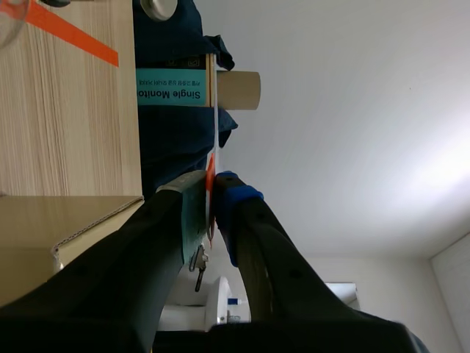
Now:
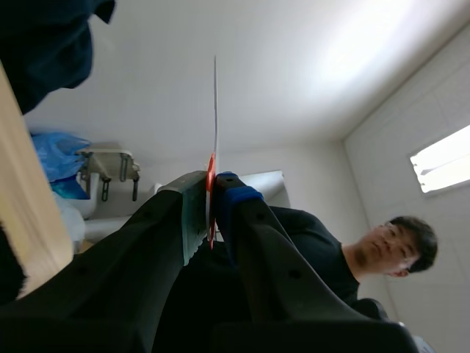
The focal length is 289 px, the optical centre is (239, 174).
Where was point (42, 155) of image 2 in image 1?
hidden
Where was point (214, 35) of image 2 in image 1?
[302, 149]
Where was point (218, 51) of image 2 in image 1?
[303, 162]
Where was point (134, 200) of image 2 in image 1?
[196, 290]
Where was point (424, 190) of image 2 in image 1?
out of view
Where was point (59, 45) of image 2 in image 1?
[184, 168]
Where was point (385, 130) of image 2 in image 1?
out of view
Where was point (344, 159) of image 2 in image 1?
[432, 281]
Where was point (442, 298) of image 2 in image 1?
out of view
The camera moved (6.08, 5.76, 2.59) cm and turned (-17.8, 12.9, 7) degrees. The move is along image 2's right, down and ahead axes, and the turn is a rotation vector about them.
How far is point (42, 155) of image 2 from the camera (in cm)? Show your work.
Same point in image 1: hidden, so can't triangulate
Depth by eye ≈ 159.4 cm
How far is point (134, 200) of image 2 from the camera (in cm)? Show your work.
Same point in image 1: (196, 290)
Lens distortion: small
Without the rotation = (196, 290) rotated by (17.8, -12.9, -7) degrees = (141, 206)
Shift in x = 141 - 134 = 7 px, too small to triangulate
Depth by eye ≈ 241.9 cm
